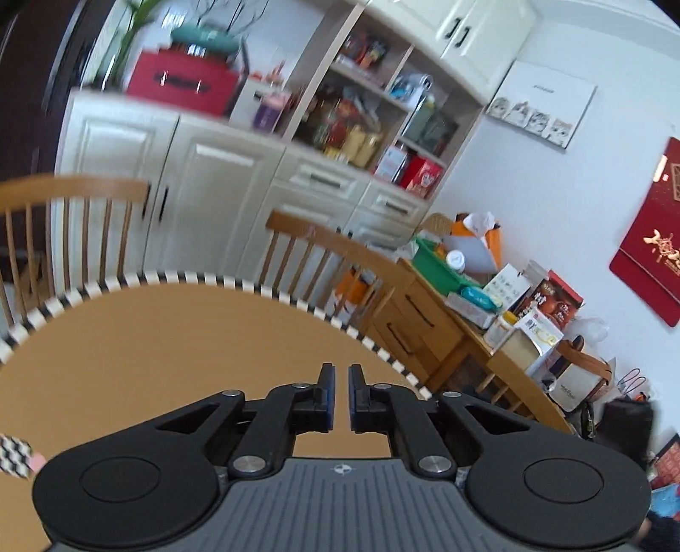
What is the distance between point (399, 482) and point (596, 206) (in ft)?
4.395

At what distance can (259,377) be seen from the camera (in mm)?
389

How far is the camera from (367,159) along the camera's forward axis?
126.7cm

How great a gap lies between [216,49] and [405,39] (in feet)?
2.358

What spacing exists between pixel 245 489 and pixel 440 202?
5.225ft

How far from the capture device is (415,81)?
1.102 meters

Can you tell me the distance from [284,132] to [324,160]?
20.8cm

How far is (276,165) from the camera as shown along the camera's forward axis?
3.507 ft

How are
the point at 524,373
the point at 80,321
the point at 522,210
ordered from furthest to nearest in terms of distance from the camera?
the point at 522,210
the point at 524,373
the point at 80,321

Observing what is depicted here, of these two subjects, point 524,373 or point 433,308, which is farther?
point 433,308

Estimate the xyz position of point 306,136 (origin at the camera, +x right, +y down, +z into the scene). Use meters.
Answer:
(-0.145, -0.626, 1.121)

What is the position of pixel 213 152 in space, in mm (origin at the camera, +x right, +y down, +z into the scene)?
(-438, -487, 927)

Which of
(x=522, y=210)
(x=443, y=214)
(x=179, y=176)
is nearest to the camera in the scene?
(x=179, y=176)

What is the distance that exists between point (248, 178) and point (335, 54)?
1.831 ft

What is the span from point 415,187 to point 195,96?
1052 mm

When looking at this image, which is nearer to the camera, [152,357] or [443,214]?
[152,357]

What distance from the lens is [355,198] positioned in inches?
52.08

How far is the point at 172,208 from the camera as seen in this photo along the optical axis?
0.972 meters

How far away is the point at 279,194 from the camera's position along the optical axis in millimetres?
1152

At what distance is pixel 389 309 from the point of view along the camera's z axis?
120.2cm

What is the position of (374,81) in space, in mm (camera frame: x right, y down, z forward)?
(125, -877, 1072)

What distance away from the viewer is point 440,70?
1095mm
